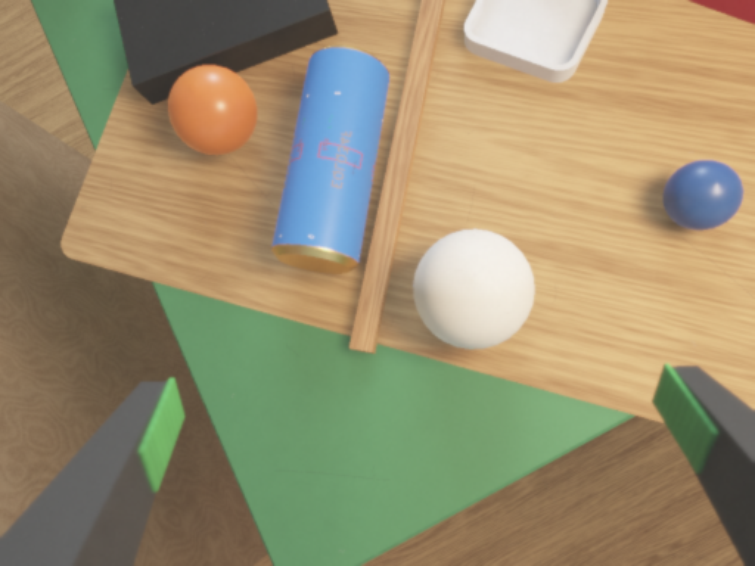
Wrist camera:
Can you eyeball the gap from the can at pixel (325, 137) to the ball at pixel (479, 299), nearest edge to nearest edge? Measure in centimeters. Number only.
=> 4
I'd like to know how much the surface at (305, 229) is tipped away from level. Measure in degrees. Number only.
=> 0
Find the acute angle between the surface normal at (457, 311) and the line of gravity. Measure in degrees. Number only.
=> 35
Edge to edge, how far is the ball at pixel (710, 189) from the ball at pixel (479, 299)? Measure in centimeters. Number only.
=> 9
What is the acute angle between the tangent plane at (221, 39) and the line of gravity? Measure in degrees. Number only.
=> 90
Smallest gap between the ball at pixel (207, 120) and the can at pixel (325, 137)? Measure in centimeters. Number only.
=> 3
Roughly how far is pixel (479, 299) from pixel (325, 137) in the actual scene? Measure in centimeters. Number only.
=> 13
